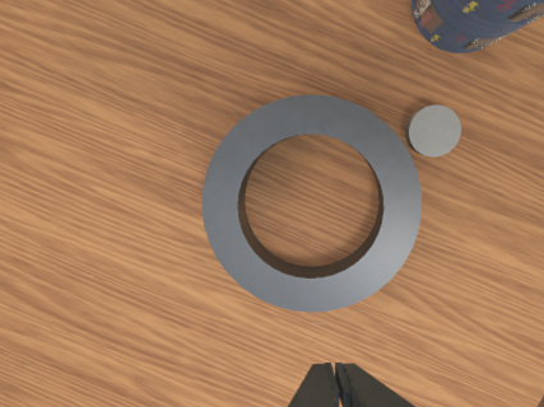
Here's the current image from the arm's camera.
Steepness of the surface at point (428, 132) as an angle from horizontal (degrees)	0
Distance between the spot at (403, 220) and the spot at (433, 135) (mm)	47
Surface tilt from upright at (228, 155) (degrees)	90
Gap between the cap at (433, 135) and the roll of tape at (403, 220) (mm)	5
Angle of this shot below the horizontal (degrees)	80
